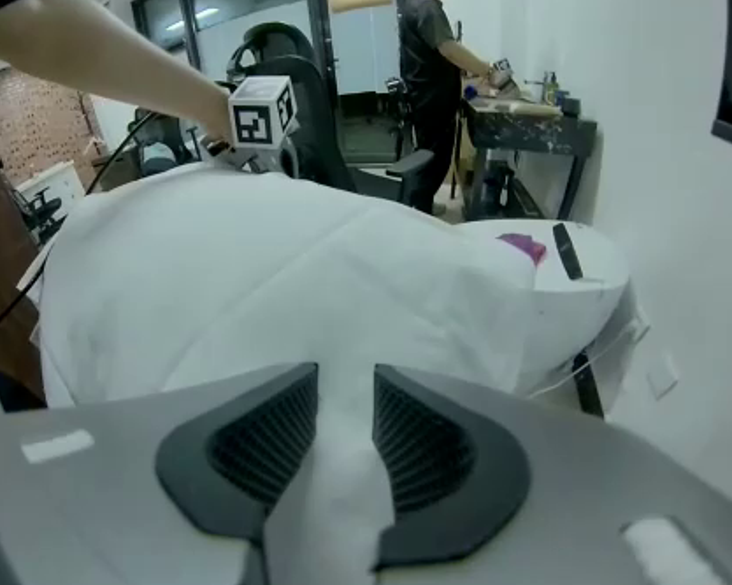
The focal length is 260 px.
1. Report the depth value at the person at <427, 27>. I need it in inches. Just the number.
30.1
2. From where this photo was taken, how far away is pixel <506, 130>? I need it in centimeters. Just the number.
83.1
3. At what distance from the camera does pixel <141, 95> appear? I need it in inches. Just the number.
7.4
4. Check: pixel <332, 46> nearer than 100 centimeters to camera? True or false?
False
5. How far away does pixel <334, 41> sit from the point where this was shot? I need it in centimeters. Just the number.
180.7
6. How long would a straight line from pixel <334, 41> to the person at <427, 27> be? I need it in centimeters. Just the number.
173.0
